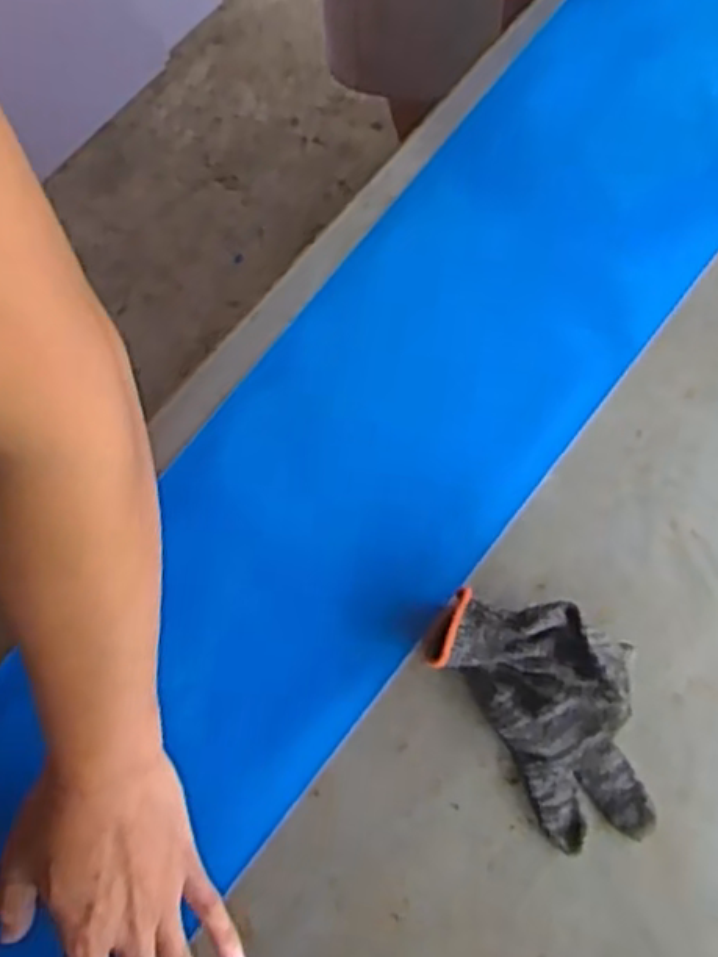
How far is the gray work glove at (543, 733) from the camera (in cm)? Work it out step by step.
Edges: (470, 589), (636, 838)
True span ≈ 18.2 cm
Apparent span = sqrt((636 - 470)^2 + (838 - 589)^2) = 299 px
Focal length ≈ 950 px
Depth = focal length * true span / apparent span = 950 * 18.2 / 299 = 57.8 cm
